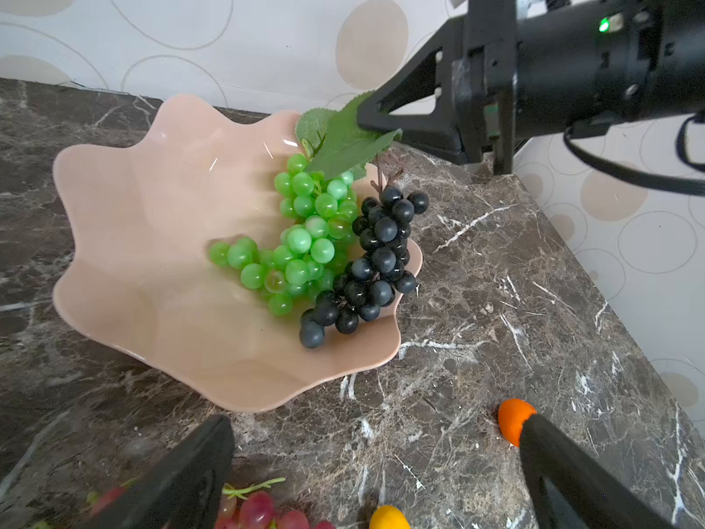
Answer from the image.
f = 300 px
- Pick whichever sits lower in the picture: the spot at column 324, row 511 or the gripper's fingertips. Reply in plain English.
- The spot at column 324, row 511 is lower in the picture.
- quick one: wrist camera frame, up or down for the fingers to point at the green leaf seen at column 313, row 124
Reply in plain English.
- It's up.
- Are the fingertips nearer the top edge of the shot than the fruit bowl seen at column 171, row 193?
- No.
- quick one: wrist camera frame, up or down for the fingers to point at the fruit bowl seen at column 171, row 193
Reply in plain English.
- It's up.
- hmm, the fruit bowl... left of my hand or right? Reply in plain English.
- Left, that's it.
